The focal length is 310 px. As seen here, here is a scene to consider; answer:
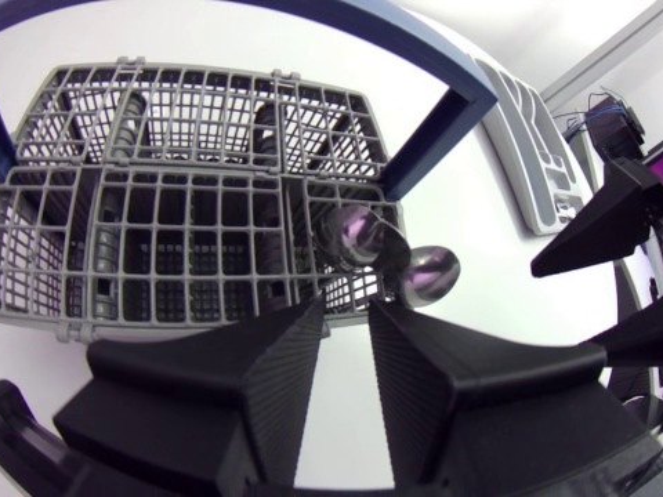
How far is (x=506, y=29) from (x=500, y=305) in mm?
868

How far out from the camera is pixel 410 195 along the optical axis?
34.6cm

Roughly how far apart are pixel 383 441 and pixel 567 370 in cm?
25.9

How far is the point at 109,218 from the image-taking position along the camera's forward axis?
0.115 meters

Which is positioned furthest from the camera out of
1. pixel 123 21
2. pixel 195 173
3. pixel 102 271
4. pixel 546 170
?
pixel 546 170

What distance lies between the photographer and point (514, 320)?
0.355 m

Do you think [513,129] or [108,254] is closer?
[108,254]

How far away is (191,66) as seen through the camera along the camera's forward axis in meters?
0.143

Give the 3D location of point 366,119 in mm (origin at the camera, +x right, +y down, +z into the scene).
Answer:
(22, -82, 185)

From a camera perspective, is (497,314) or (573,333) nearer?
(497,314)

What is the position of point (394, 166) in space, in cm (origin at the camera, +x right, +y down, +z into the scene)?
(3.4, -4.4, 16.1)

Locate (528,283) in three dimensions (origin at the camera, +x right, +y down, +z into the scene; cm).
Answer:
(28.6, 5.7, 39.1)

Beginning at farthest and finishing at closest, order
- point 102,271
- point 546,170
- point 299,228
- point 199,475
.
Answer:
point 546,170
point 299,228
point 102,271
point 199,475

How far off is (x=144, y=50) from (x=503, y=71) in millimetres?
661

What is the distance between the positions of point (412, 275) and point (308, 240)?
0.050m

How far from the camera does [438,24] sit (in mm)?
610

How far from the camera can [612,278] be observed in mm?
581

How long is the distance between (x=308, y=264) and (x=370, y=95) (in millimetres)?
319

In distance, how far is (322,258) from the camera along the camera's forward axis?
0.484 feet

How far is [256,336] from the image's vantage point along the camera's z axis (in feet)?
0.213

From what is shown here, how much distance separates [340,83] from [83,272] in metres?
0.366

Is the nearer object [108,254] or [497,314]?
[108,254]

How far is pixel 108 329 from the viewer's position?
0.314ft
